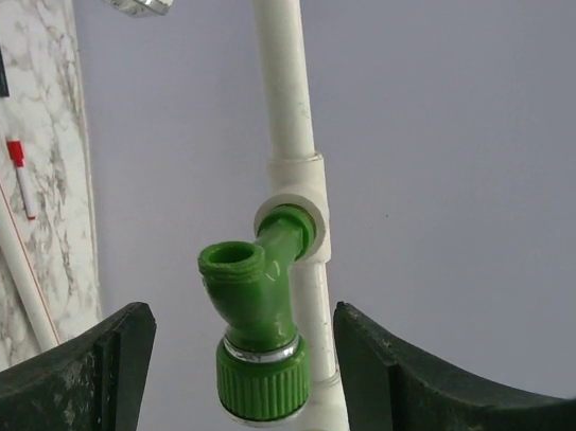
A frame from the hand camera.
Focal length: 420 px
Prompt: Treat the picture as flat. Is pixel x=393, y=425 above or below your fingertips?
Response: below

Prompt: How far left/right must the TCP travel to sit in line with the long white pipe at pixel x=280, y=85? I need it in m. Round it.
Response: 0.02 meters right

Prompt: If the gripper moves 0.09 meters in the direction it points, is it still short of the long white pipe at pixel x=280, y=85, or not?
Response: yes

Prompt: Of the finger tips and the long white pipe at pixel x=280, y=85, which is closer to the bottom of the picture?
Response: the finger tips

